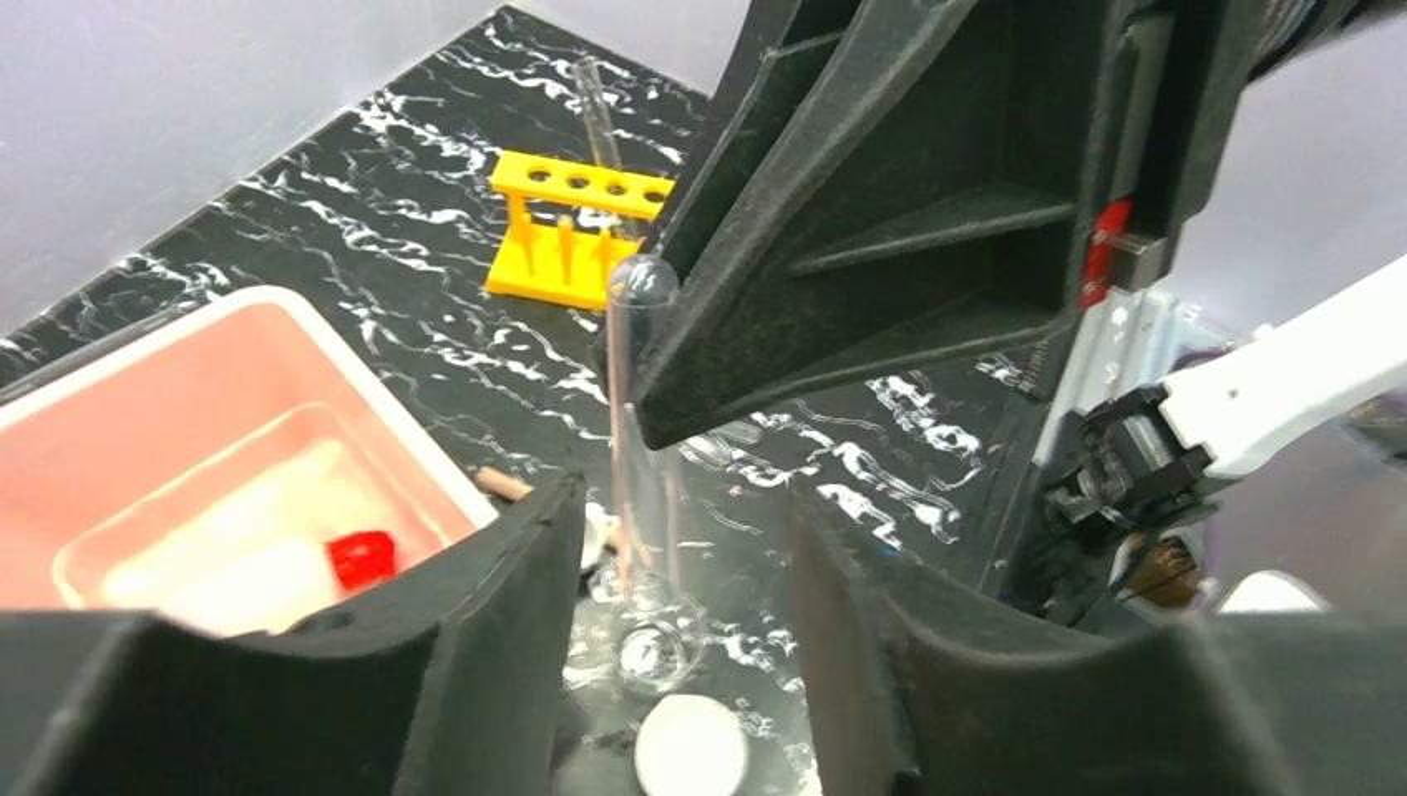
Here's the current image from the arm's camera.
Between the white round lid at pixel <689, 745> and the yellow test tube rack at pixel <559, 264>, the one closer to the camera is the white round lid.
